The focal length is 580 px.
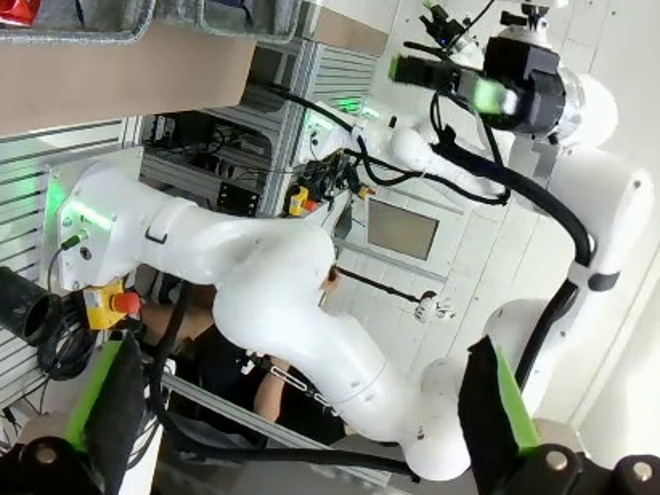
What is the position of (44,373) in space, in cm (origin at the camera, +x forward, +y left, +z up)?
(92.4, 49.7, -23.0)

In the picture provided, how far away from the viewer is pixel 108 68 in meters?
0.591

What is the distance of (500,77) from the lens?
0.528 meters

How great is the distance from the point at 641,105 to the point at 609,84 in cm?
22.5

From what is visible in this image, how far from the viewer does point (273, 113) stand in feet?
6.089

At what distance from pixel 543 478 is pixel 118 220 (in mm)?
796

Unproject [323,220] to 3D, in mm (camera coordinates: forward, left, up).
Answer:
(2481, 26, 112)

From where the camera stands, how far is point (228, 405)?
1096mm

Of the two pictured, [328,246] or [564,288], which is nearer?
[564,288]

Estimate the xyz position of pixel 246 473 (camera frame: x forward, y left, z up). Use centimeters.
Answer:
(344.3, 49.7, -141.9)

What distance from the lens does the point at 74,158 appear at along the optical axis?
805 millimetres

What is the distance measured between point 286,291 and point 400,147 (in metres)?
1.222

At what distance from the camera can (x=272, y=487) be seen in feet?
11.134

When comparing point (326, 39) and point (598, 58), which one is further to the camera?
point (598, 58)

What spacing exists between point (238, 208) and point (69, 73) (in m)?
1.523

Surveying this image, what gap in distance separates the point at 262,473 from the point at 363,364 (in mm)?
3032

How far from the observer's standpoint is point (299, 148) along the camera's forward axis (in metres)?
1.893

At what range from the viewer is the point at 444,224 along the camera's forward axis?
135.25 inches

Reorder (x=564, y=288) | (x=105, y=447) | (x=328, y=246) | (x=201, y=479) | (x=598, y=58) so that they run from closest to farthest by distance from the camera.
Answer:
(x=105, y=447) < (x=564, y=288) < (x=328, y=246) < (x=598, y=58) < (x=201, y=479)

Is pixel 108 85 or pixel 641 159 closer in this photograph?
pixel 108 85

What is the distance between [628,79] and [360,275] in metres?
1.980

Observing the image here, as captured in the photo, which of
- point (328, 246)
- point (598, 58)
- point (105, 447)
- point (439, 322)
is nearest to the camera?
point (105, 447)

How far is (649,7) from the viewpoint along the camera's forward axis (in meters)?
2.737
